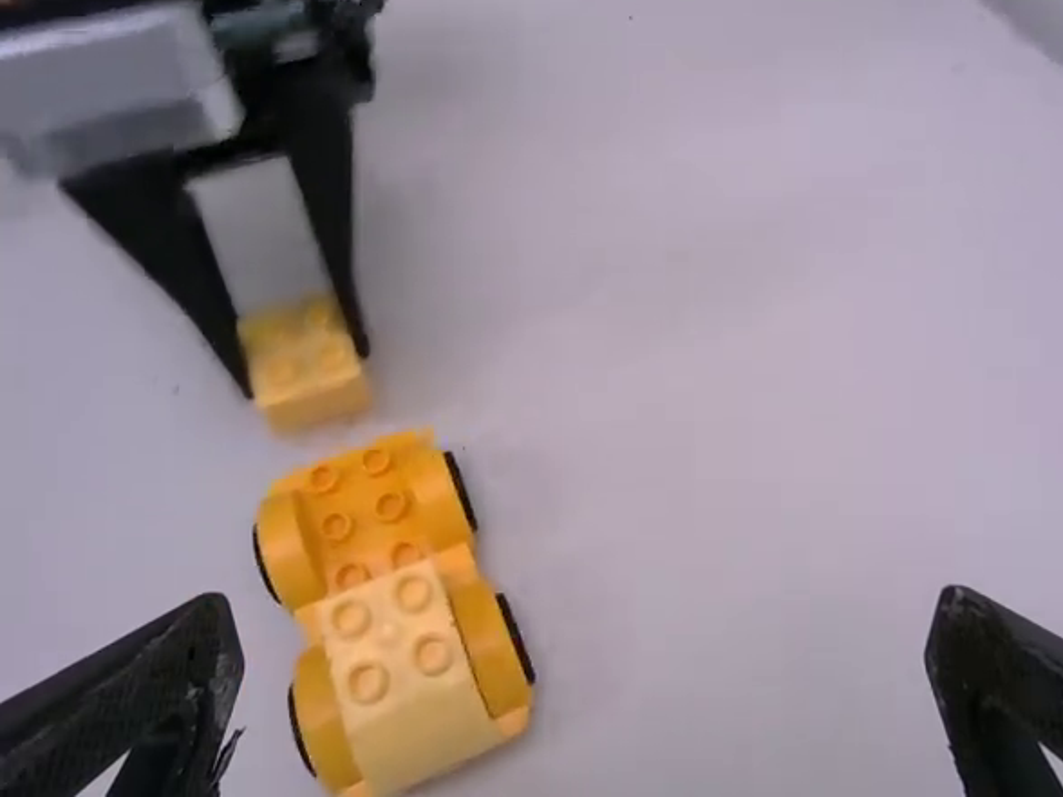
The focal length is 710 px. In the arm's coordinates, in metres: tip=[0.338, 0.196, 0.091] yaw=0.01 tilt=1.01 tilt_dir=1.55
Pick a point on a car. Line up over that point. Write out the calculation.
Car: pixel (389, 608)
Spot straight below the gripper: (566, 725)
Error right in the picture ≈ -0.046 m
Error up in the picture ≈ 0.023 m
Picture right, in the arm's axes = (cos(yaw), sin(yaw)) = (cos(0.01), sin(0.01)) = (1.000, 0.010)
Picture up, in the arm's axes = (-sin(yaw), cos(yaw)) = (-0.010, 1.000)
Move = error right · picture right + error up · picture up = -0.046 · (1.000, 0.010) + 0.023 · (-0.010, 1.000) = (-0.046, 0.023) m
Goal = tip + move = (0.338, 0.196) + (-0.046, 0.023) = (0.292, 0.219) m
Distance to move = √((-0.046)² + 0.023²) = 0.051 m
Lined up to begin with (within 0.02 m)? 0.051 ≥ 0.02, so no
